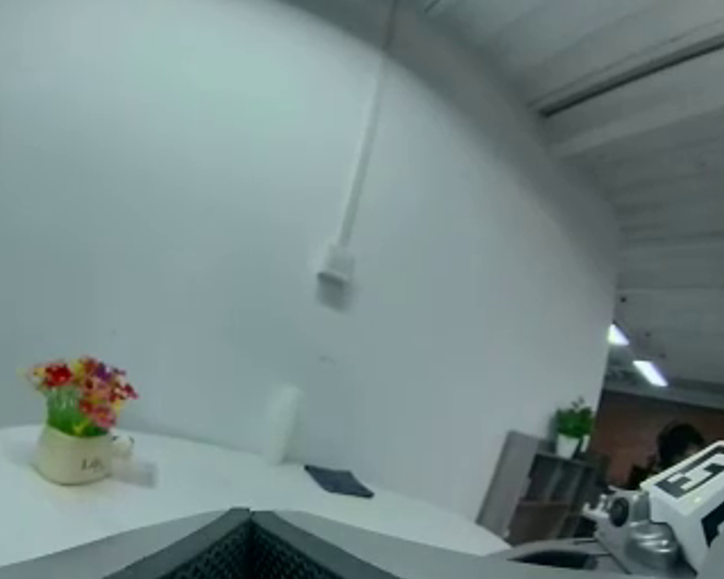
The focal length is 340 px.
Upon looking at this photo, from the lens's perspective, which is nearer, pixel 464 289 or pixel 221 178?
pixel 221 178

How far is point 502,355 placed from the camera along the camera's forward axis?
139.8 centimetres

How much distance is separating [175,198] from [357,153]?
0.58 metres

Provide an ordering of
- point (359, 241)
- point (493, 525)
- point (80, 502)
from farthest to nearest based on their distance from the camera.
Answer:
point (493, 525) → point (359, 241) → point (80, 502)

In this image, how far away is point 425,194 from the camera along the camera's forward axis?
4.013ft

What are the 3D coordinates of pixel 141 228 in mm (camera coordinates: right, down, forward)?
(-520, -170, 723)

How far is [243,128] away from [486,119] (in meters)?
1.06

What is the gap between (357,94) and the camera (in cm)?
111.9

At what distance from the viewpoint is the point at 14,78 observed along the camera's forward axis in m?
0.56

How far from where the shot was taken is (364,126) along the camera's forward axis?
1116 mm

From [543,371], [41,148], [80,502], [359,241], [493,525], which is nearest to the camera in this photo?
[80,502]

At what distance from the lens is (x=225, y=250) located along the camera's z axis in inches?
32.86

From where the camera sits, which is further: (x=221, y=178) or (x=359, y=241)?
(x=359, y=241)

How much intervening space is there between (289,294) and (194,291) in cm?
25.8

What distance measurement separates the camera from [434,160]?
1.27 meters

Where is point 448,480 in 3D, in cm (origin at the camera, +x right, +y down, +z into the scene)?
(35.7, 68.8, 120.8)

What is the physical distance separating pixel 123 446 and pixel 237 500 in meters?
0.24

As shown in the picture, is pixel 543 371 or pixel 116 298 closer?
pixel 116 298

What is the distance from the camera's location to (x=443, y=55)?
4.582ft

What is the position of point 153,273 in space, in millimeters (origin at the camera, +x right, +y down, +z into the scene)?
(-494, -53, 728)

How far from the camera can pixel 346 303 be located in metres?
1.01

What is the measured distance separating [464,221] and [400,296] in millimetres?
416

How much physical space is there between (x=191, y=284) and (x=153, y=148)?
14.88 inches
